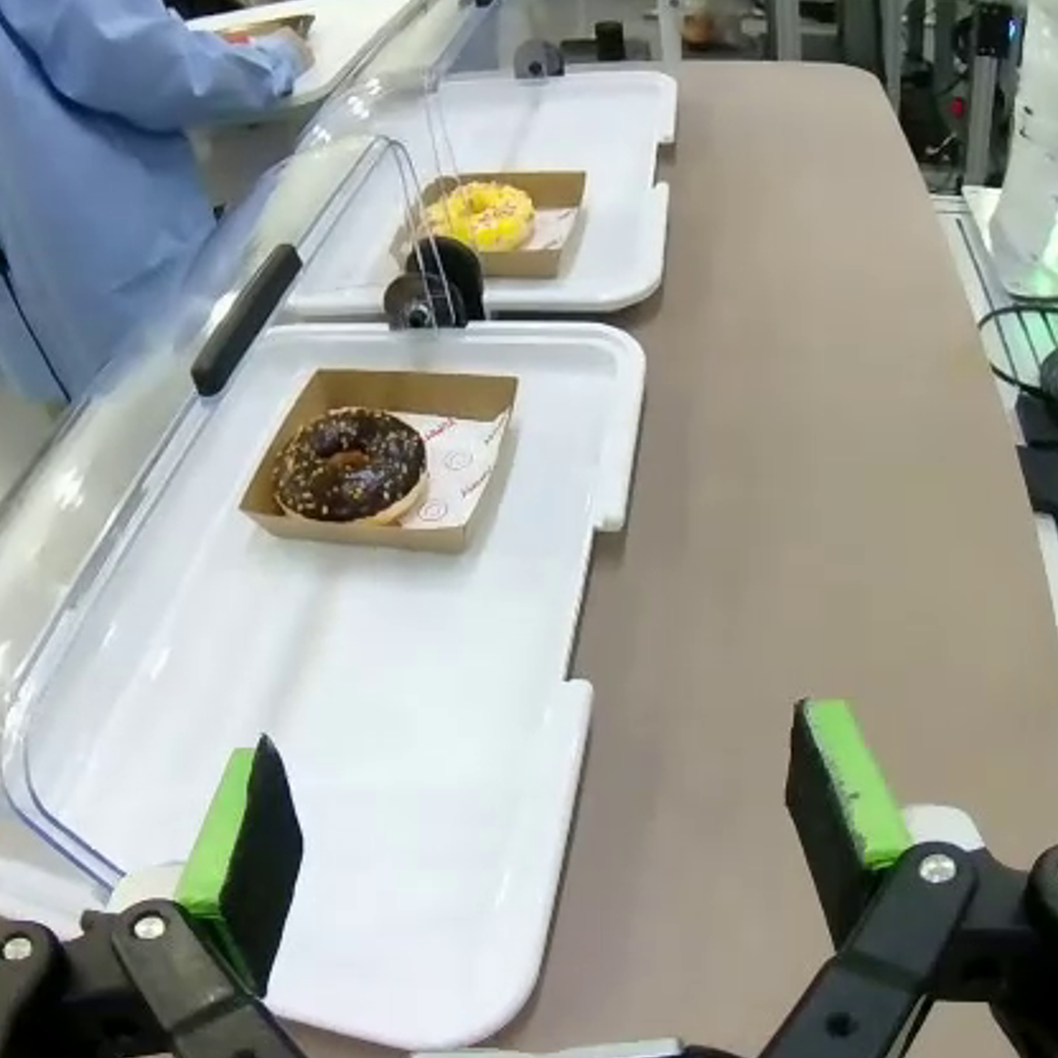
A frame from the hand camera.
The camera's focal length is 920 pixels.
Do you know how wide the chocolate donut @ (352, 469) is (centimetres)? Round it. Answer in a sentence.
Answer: To fit around the chocolate donut @ (352, 469), the fingers should spread 9 centimetres.
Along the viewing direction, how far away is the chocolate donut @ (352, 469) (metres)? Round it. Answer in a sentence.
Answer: The chocolate donut @ (352, 469) appears at a camera distance of 0.53 metres.
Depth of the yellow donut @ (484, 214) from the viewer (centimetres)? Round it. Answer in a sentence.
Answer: The camera sees the yellow donut @ (484, 214) at a depth of 72 centimetres.
